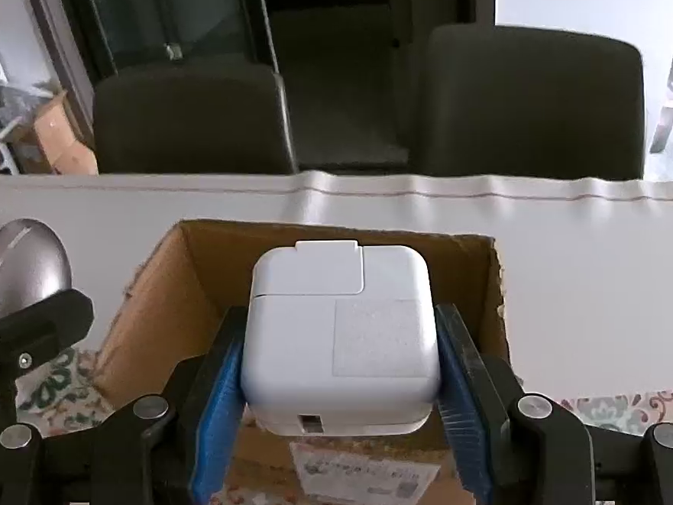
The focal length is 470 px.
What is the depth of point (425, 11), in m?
1.456
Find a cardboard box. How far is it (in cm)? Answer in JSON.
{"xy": [200, 272], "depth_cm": 36.9}
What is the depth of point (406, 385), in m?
0.093
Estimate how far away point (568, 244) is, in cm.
47.3
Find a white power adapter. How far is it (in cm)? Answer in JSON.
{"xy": [340, 334], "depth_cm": 10.1}
